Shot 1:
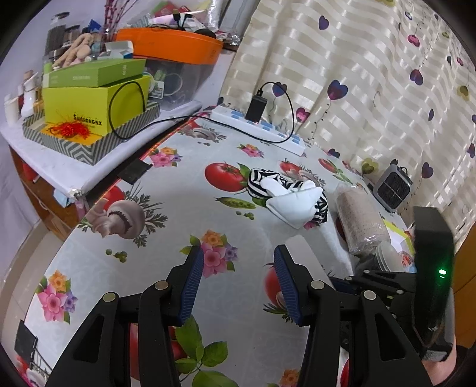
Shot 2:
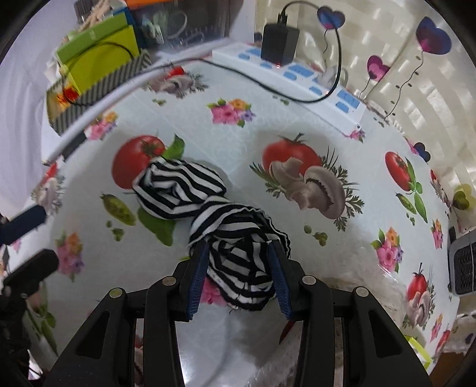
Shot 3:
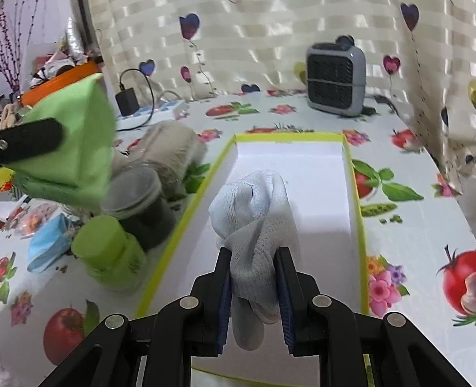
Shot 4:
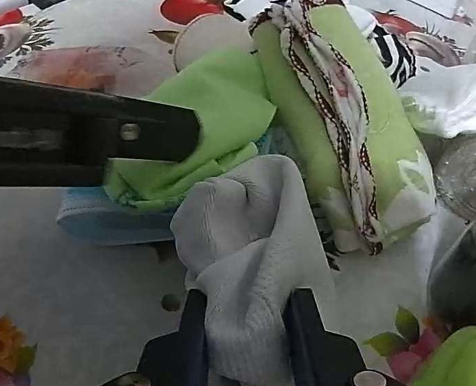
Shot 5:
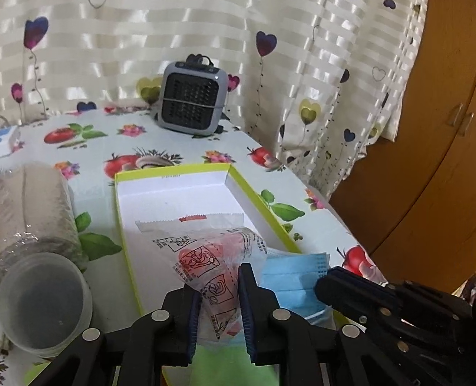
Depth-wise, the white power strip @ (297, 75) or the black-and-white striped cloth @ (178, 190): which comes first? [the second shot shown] the black-and-white striped cloth
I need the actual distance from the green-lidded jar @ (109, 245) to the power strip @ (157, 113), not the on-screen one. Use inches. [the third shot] ~17.0 inches
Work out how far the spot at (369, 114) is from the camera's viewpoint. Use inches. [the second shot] ~9.0 inches
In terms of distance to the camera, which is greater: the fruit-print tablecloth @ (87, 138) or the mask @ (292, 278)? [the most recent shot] the fruit-print tablecloth
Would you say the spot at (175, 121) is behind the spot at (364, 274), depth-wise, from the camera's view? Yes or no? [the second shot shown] yes
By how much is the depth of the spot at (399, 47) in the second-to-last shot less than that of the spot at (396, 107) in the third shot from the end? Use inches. 9.8 inches
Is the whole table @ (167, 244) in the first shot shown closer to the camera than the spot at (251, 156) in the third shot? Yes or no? yes
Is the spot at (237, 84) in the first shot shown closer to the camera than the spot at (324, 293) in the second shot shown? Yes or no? no
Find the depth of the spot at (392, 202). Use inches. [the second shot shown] ~6.7 inches
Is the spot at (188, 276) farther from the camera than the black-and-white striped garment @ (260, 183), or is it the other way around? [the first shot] the black-and-white striped garment @ (260, 183)
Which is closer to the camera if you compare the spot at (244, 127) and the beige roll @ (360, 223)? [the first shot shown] the beige roll @ (360, 223)
